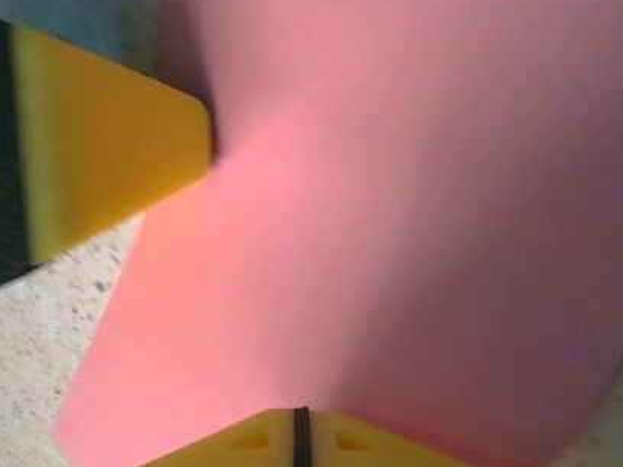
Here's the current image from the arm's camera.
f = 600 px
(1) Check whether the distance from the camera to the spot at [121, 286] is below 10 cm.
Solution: no
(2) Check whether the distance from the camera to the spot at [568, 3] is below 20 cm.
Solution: yes
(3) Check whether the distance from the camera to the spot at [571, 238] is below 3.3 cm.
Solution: no
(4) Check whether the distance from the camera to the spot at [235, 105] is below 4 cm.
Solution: no
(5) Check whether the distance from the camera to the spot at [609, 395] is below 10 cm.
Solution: yes
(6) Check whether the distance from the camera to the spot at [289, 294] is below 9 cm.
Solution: no
